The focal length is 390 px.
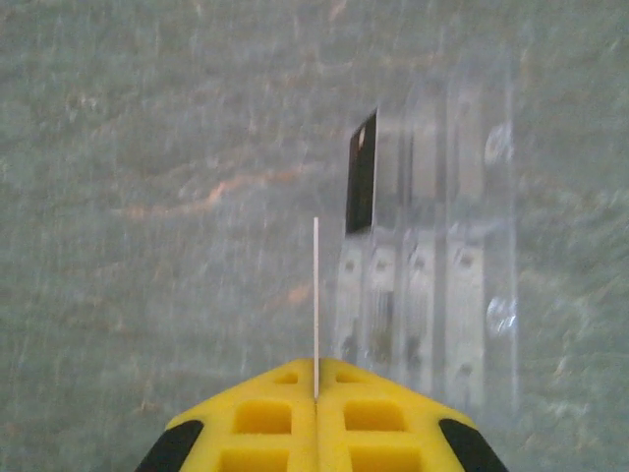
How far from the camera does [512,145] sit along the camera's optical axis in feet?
0.986

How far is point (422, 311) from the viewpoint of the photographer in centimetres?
28.9

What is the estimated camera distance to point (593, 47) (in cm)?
30.5

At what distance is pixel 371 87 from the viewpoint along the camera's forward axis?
32.8 cm

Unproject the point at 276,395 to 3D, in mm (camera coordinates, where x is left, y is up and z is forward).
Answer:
(8, -31, 72)

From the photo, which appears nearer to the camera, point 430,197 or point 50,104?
point 430,197

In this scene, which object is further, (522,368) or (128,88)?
(128,88)

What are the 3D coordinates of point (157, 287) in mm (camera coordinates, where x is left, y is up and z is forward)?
(137, -47, 325)

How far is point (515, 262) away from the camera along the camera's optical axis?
285mm

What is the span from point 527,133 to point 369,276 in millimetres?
168

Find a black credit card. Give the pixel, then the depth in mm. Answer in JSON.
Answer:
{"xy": [363, 186], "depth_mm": 278}

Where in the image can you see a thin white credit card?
(315, 296)

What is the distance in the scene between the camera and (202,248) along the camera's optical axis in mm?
325

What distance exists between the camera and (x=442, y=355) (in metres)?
0.281

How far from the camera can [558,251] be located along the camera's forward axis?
281 mm

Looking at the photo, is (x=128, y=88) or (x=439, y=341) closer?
(x=439, y=341)

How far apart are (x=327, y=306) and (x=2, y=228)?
31.9cm

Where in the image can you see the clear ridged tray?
(447,285)

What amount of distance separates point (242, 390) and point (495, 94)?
318 millimetres

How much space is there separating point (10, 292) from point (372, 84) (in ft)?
1.231
